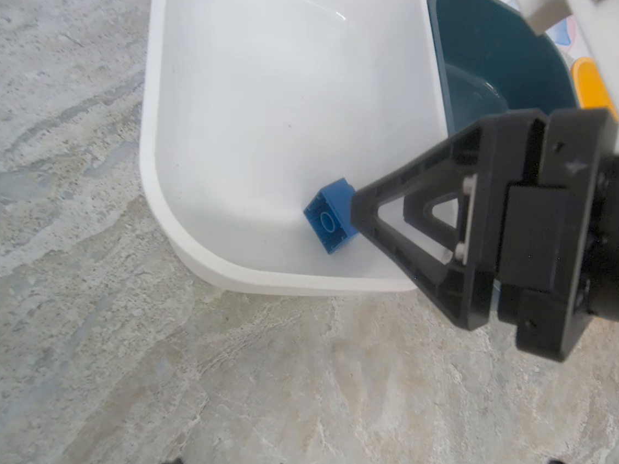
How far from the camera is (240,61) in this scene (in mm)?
269

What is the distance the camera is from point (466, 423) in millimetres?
239

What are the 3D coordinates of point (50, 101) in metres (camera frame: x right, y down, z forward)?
(-0.131, -0.062, 0.221)

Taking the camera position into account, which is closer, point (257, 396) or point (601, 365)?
point (257, 396)

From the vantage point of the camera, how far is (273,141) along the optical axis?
257 millimetres

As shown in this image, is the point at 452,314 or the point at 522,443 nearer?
the point at 452,314

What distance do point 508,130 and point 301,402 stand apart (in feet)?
0.56

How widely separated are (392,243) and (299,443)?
12.1cm

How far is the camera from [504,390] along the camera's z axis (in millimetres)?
259

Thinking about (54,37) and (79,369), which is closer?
(79,369)

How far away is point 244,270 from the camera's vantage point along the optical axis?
15.6cm

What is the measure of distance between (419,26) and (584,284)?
21.4 centimetres

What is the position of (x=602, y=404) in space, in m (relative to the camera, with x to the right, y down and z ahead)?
(0.270, 0.148, 0.292)

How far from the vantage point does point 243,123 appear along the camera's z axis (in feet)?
0.83

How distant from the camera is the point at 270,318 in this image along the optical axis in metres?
0.22

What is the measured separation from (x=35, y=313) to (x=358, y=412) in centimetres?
17.0

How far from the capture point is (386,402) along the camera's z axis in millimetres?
224

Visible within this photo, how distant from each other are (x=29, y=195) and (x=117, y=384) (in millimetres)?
95

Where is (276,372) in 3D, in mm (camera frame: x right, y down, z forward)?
(-18, 76, 209)

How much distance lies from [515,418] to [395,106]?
240 millimetres

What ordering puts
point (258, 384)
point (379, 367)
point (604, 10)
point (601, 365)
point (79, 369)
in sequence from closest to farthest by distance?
point (604, 10), point (79, 369), point (258, 384), point (379, 367), point (601, 365)

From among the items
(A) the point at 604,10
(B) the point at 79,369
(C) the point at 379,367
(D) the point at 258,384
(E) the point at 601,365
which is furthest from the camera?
(E) the point at 601,365

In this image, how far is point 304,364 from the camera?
21.6 centimetres
